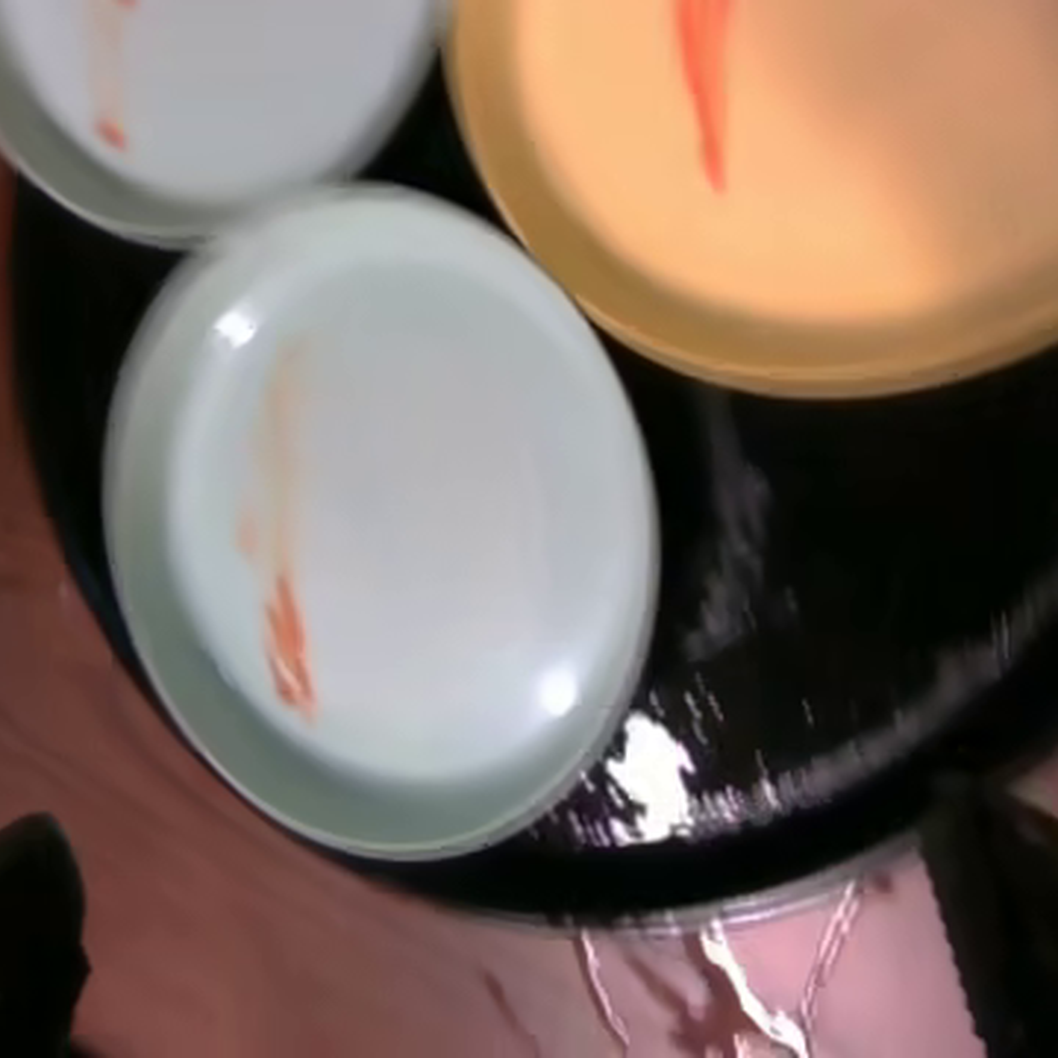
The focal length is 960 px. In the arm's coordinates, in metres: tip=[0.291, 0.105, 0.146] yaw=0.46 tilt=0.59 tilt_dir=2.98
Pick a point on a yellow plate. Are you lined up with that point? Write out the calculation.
Yellow plate: at (874, 177)
Going straight down, the gripper lands at: (792, 618)
Offset right in the picture ≈ 0.016 m
Offset up in the picture ≈ 0.100 m
Picture right, in the arm's axes = (cos(yaw), sin(yaw)) = (cos(0.46), sin(0.46)) = (0.896, 0.444)
Picture up, in the arm's axes = (-sin(yaw), cos(yaw)) = (-0.444, 0.896)
Move = offset right · picture right + offset up · picture up = 0.016 · (0.896, 0.444) + 0.100 · (-0.444, 0.896) = (-0.030, 0.097) m
Target = tip + move = (0.291, 0.105) + (-0.030, 0.097) = (0.261, 0.202) m
Distance to move = √((-0.030)² + 0.097²) = 0.102 m
Lined up (within 0.02 m)? 0.102 ≥ 0.02, so no
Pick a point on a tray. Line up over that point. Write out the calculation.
Tray: at (1018, 589)
Going straight down, the gripper lands at: (792, 618)
Offset right in the picture ≈ 0.048 m
Offset up in the picture ≈ 0.012 m
Picture right, in the arm's axes = (cos(yaw), sin(yaw)) = (cos(0.46), sin(0.46)) = (0.896, 0.444)
Picture up, in the arm's axes = (-sin(yaw), cos(yaw)) = (-0.444, 0.896)
Move = offset right · picture right + offset up · picture up = 0.048 · (0.896, 0.444) + 0.012 · (-0.444, 0.896) = (0.038, 0.032) m
Target = tip + move = (0.291, 0.105) + (0.038, 0.032) = (0.329, 0.137) m
Distance to move = √(0.038² + 0.032²) = 0.050 m
Already lined up (within 0.02 m)? 0.050 ≥ 0.02, so no
